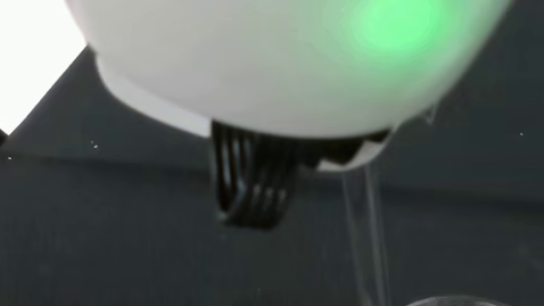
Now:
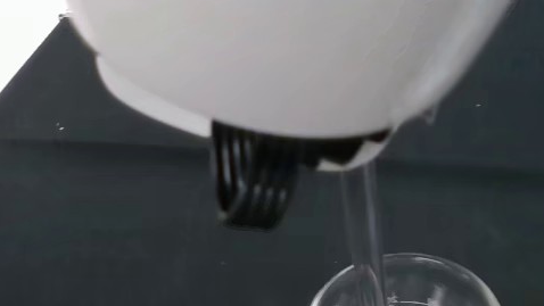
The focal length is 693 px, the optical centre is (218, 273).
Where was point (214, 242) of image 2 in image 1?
[250, 268]
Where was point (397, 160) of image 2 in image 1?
[438, 190]
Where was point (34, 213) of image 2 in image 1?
[68, 232]
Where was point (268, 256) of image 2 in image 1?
[305, 284]
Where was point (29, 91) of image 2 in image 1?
[62, 108]
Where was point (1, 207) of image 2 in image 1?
[34, 225]
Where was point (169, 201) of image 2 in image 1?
[203, 225]
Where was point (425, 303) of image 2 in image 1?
out of view
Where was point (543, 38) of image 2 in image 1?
out of view
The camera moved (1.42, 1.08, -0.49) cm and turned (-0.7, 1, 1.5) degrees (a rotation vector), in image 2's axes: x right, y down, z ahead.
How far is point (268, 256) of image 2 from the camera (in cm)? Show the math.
In image 1: (305, 284)
Lens distortion: small
With the camera's turn undone = (305, 284) rotated by (0.7, -1, -1.5) degrees = (293, 273)
Disparity in x = 293 - 268 = 25 px
Pixels from centre = 293 - 218 = 75 px
Depth = (focal length * move right - pixels from centre * move ahead) / disparity = (693 * 1.42 - 75 * (-0.49)) / 25 = (984.06 - (-36.75)) / 25 = 1020.81 / 25 = 40.8 cm
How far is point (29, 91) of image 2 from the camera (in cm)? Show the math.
In image 1: (62, 108)
Lens distortion: small
With the camera's turn undone = (62, 108) rotated by (0.7, -1, -1.5) degrees = (44, 103)
Disparity in x = 44 - 29 = 15 px
Pixels from centre = 44 - 218 = -174 px
Depth = (focal length * move right - pixels from centre * move ahead) / disparity = (693 * 1.42 - (-174) * (-0.49)) / 15 = (984.06 - 85.26) / 15 = 898.8 / 15 = 59.9 cm
